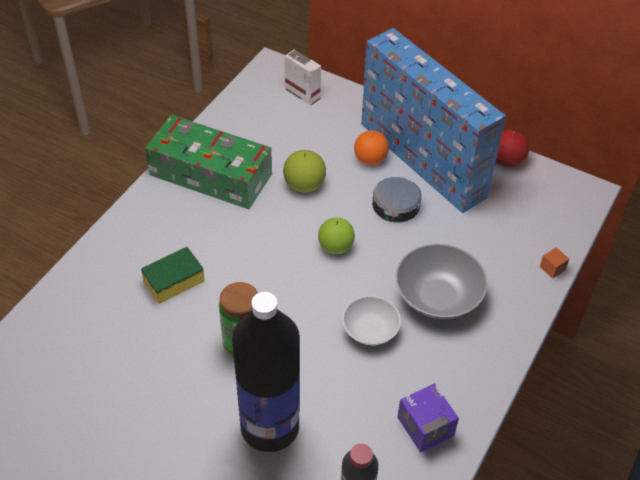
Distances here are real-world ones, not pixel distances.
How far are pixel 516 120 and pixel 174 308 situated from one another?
2.926 feet

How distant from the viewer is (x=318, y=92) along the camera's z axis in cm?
185.5

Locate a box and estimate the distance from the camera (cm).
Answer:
[427,417], 137.2 cm

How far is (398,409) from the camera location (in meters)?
1.412

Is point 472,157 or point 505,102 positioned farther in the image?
point 505,102

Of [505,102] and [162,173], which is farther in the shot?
[505,102]

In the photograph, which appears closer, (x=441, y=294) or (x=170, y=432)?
(x=170, y=432)

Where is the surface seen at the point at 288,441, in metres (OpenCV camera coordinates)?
(-0.046, 0.292, 1.388)

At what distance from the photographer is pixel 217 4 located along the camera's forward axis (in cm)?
328.9

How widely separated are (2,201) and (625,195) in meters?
1.681

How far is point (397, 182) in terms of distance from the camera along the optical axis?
169.0 centimetres

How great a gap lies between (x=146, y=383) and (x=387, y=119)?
0.650 metres

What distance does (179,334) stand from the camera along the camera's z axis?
1.519 metres

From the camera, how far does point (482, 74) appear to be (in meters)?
1.998

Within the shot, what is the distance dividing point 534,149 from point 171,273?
90.7cm

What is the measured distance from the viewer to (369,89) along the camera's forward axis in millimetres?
1746

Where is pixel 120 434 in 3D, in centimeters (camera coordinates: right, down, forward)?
(-29.3, 28.5, 140.6)

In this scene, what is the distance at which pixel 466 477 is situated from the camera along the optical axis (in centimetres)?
137.2
